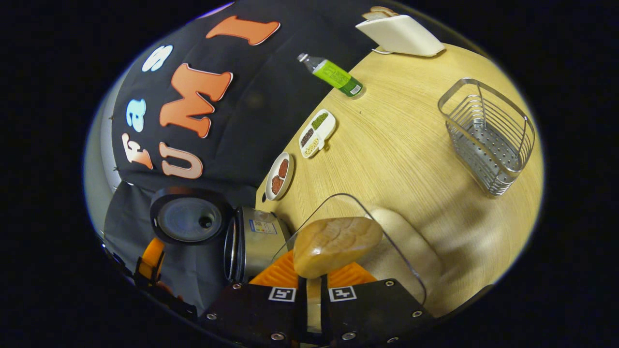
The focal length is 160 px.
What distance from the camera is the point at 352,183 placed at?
29.4 centimetres

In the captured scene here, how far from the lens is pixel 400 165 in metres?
0.214

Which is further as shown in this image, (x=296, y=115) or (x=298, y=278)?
(x=296, y=115)

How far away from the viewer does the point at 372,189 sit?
249mm

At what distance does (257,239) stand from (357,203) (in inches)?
8.36

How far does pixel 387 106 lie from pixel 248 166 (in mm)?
745

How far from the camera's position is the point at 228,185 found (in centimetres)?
89.8

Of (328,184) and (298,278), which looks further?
(328,184)

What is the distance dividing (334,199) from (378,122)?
20.6 centimetres

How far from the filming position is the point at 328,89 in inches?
20.80

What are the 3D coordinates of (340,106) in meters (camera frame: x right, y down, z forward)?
(0.093, -0.251, 0.430)

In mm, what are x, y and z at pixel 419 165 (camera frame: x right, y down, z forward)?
(159, -20, 185)

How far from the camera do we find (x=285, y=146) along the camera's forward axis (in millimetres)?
742

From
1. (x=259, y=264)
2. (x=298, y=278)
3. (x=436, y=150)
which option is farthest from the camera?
(x=259, y=264)

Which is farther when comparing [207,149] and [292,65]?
[207,149]

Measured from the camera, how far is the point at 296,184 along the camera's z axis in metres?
0.500

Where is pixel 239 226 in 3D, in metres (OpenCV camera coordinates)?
(-0.154, 0.121, 0.294)

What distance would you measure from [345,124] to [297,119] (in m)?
0.321

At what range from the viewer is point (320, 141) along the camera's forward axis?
43.0 cm

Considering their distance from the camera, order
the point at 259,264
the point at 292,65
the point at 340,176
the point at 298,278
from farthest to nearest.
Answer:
the point at 292,65 → the point at 340,176 → the point at 259,264 → the point at 298,278

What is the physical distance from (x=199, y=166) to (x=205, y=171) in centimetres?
5.6

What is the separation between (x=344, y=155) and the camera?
0.344m
